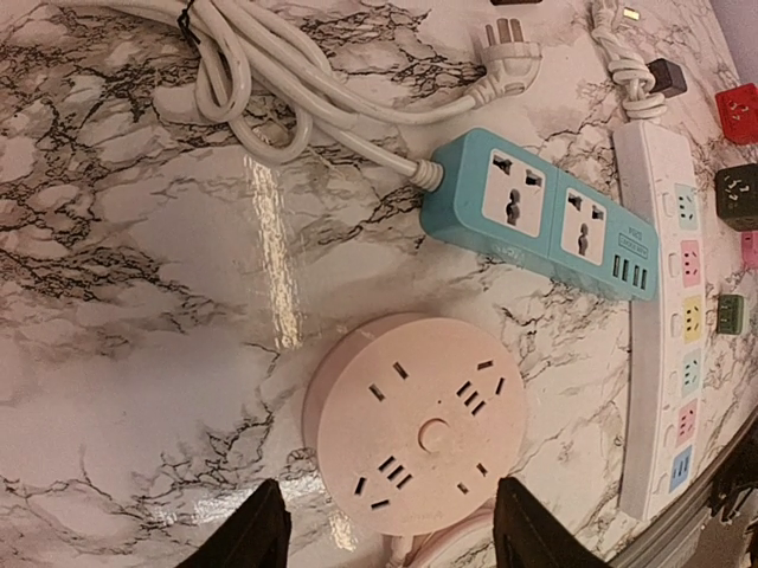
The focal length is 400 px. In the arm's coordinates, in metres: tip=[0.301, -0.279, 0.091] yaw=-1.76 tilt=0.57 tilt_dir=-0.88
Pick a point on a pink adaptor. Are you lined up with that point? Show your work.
Pink adaptor: at (415, 413)
Spot straight below the gripper: (336, 433)
Error right in the image ≈ 0.033 m
Error up in the image ≈ 0.004 m
Image right, in the arm's axes = (cos(yaw), sin(yaw)) = (cos(-1.76), sin(-1.76)) = (-0.188, -0.982)
Image up, in the arm's axes = (-sin(yaw), cos(yaw)) = (0.982, -0.188)
Move = error right × image right + error up × image up = 0.033 × (-0.188, -0.982) + 0.004 × (0.982, -0.188) = (-0.002, -0.033) m
Target = tip + move = (0.301, -0.279) + (-0.002, -0.033) = (0.299, -0.312) m
Length of the move = √((-0.002)² + (-0.033)²) = 0.033 m
Lined up (within 0.02 m)? 0.033 ≥ 0.02, so no
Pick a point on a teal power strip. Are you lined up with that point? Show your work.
Teal power strip: at (503, 204)
Spot straight below the gripper: (336, 433)
Error right in the image ≈ 0.077 m
Error up in the image ≈ 0.091 m
Image right, in the arm's axes = (cos(yaw), sin(yaw)) = (cos(-1.76), sin(-1.76)) = (-0.188, -0.982)
Image up, in the arm's axes = (-sin(yaw), cos(yaw)) = (0.982, -0.188)
Move = error right × image right + error up × image up = 0.077 × (-0.188, -0.982) + 0.091 × (0.982, -0.188) = (0.075, -0.093) m
Target = tip + move = (0.301, -0.279) + (0.075, -0.093) = (0.376, -0.372) m
Length of the move = √(0.075² + (-0.093)²) = 0.119 m
Lined up (within 0.02 m)? 0.119 ≥ 0.02, so no
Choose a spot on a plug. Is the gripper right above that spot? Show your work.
Plug: at (512, 59)
Spot straight below the gripper: (336, 433)
Error right in the image ≈ 0.097 m
Error up in the image ≈ 0.175 m
Image right, in the arm's axes = (cos(yaw), sin(yaw)) = (cos(-1.76), sin(-1.76)) = (-0.188, -0.982)
Image up, in the arm's axes = (-sin(yaw), cos(yaw)) = (0.982, -0.188)
Move = error right × image right + error up × image up = 0.097 × (-0.188, -0.982) + 0.175 × (0.982, -0.188) = (0.154, -0.128) m
Target = tip + move = (0.301, -0.279) + (0.154, -0.128) = (0.455, -0.407) m
Length of the move = √(0.154² + (-0.128)²) = 0.200 m
Lined up (within 0.02 m)? 0.200 ≥ 0.02, so no
